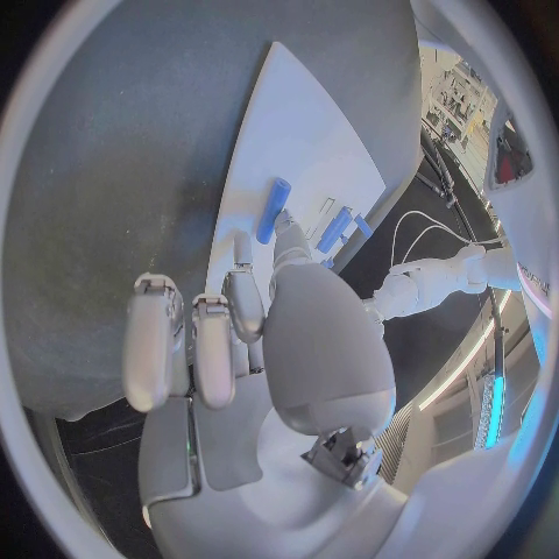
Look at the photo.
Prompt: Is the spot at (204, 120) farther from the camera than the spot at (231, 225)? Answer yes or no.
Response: no

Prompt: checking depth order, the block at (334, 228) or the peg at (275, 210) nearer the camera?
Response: peg

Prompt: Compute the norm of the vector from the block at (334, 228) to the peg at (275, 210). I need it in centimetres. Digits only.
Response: 11.5

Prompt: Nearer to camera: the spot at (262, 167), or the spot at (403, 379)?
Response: spot at (262, 167)

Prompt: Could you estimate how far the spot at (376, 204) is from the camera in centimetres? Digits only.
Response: 36.9

